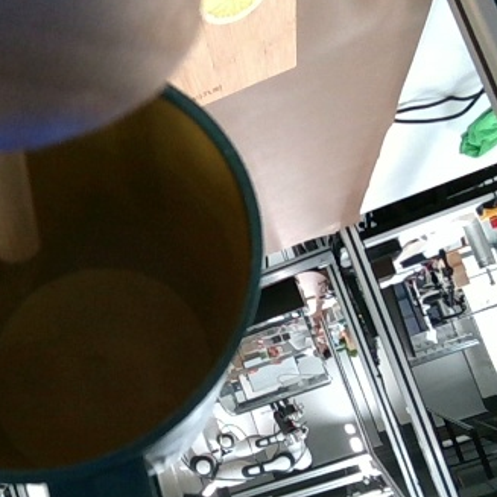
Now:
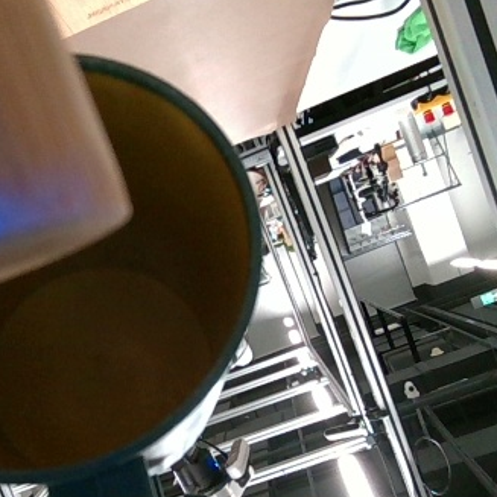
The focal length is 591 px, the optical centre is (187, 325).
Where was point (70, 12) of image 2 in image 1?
hidden
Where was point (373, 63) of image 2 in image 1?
[436, 167]
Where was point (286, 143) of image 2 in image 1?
[350, 244]
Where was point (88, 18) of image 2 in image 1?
hidden
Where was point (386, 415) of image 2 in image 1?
out of view
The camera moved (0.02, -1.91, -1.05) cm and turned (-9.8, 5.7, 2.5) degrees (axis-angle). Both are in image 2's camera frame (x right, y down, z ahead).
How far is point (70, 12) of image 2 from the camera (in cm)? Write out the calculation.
In image 1: hidden, so can't triangulate
Depth ≈ 57.2 cm
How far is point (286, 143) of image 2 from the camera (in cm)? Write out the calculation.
In image 1: (350, 244)
Lens distortion: small
Without the rotation = (350, 244) rotated by (9.8, -5.7, -2.5) degrees = (287, 134)
Disparity in y = 134 - 143 = -9 px, too small to triangulate
Depth ≈ 163.7 cm
